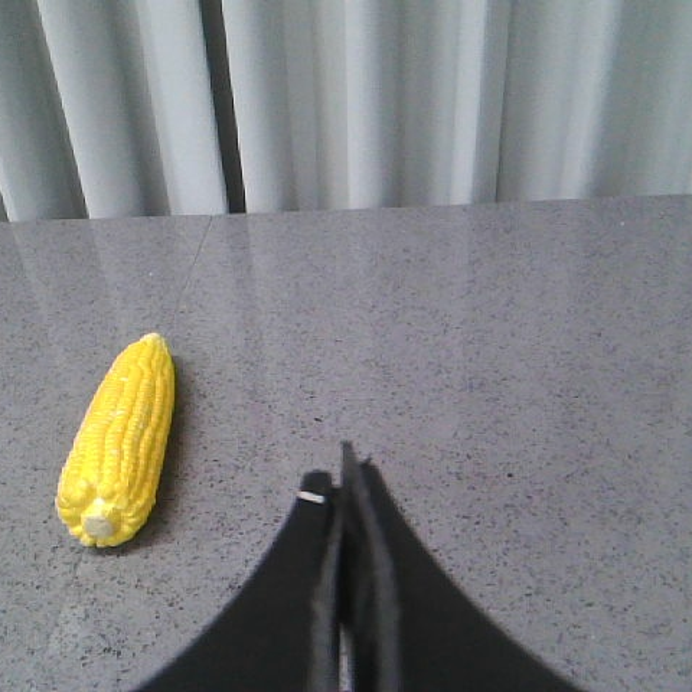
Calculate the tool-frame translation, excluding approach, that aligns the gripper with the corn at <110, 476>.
11.7 centimeters to the left; 12.6 centimeters down
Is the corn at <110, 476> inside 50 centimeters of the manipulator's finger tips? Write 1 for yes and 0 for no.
1
